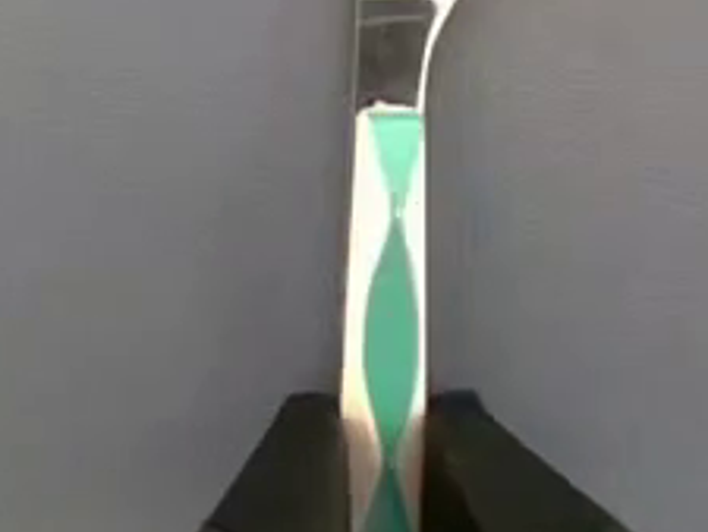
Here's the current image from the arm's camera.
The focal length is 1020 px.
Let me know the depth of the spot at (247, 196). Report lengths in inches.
Approximately 4.1 in.
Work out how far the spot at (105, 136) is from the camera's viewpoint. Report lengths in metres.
0.103 m.
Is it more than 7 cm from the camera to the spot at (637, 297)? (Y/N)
Y
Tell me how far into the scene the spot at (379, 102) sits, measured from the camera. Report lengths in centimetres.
The spot at (379, 102) sits about 10.4 cm away.
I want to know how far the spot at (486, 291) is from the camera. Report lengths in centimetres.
I'd estimate 10.8 cm.
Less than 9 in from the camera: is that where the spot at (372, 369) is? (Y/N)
Y
